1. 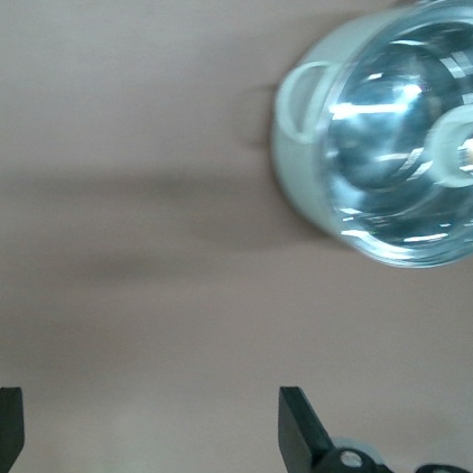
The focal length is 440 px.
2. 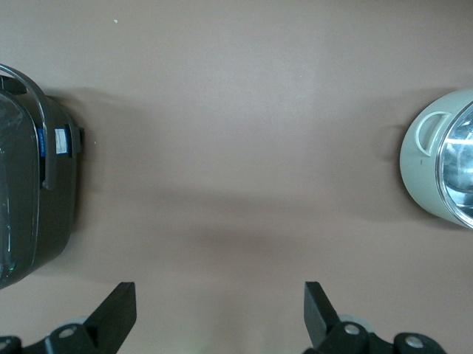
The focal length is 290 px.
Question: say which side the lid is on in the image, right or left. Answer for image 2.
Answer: left

